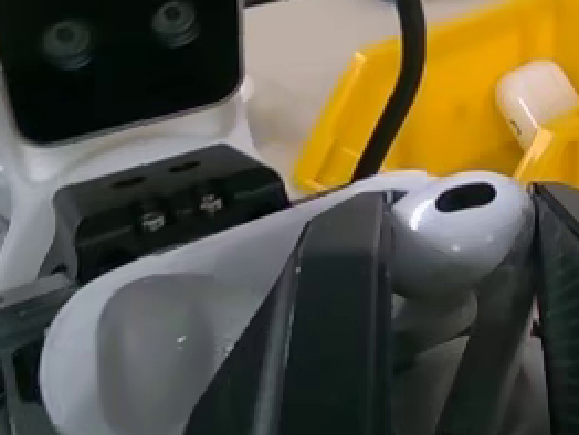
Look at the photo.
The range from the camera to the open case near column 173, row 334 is 0.103 meters.
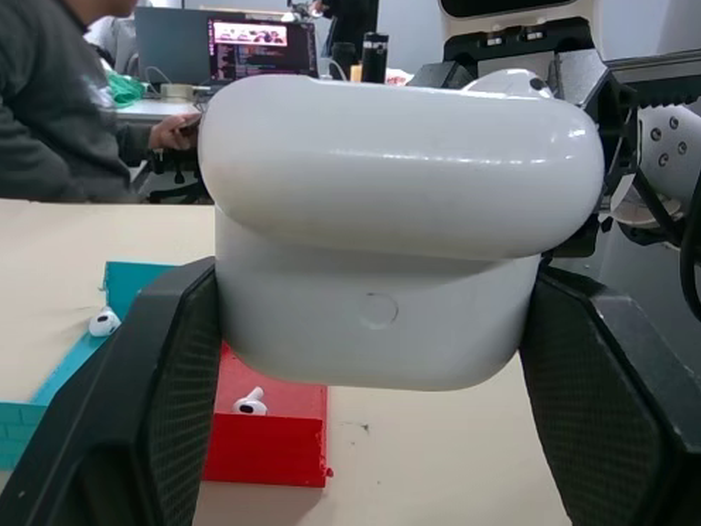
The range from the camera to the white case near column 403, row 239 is 0.077 meters.
